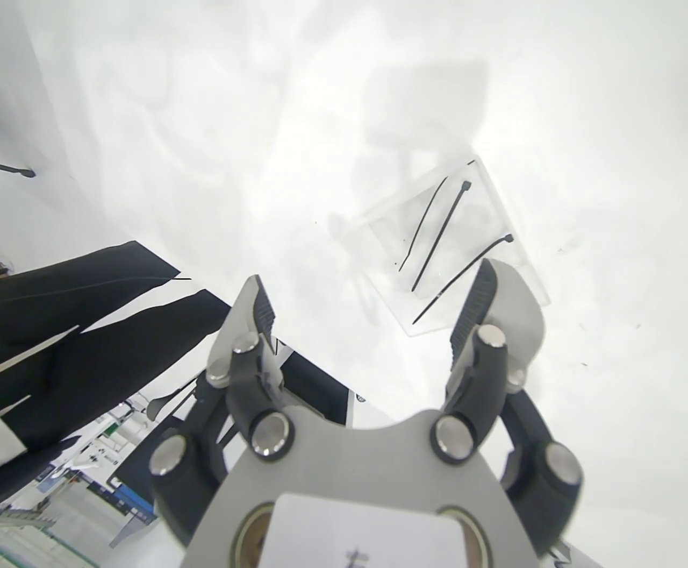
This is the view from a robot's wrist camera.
Q: Estimate the distance from the camera to the point at x=152, y=417. Reply in plain English.
A: About 105.3 centimeters.
Q: Looking at this photo, what's the depth of the point at x=171, y=175? Reply in plain English.
A: Looks like 23.3 centimeters.
Q: Any idea how far the point at x=188, y=311 is from the point at x=251, y=500? Reply in plain English.
A: The distance is about 77.7 centimeters.
